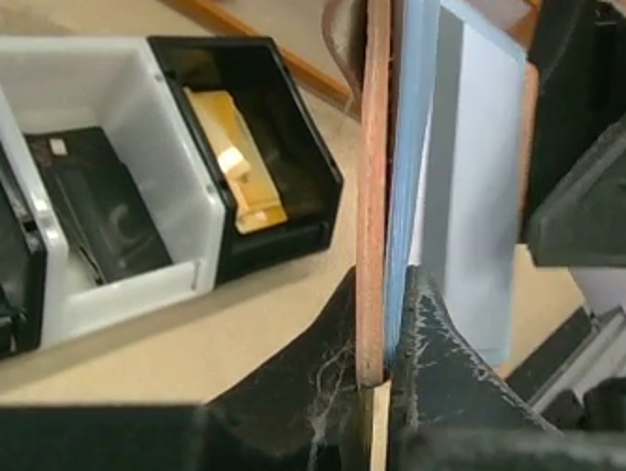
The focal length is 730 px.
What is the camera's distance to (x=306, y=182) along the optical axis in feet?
2.022

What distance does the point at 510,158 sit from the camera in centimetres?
19.6

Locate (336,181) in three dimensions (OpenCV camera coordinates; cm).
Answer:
(2.0, -4.4, 59.1)

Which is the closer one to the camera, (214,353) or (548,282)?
(214,353)

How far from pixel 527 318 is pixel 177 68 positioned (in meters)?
0.466

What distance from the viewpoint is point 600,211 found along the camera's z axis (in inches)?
7.50

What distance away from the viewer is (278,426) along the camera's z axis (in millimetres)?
73

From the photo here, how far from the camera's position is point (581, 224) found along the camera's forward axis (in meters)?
0.188

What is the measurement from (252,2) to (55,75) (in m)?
0.282

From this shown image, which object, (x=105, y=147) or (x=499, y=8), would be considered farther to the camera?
(x=499, y=8)

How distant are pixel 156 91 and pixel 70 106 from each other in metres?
0.074

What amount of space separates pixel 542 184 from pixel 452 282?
0.064 metres

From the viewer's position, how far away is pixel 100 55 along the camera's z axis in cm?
51.3

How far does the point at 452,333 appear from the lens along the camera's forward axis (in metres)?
0.104

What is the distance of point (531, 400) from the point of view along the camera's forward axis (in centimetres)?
74.3

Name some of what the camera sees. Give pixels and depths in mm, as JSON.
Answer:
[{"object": "tray", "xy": [72, 51], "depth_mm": 497}]

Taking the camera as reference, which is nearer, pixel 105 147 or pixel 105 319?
pixel 105 319

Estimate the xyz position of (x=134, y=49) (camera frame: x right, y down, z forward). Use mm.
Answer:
(-123, -130, 523)
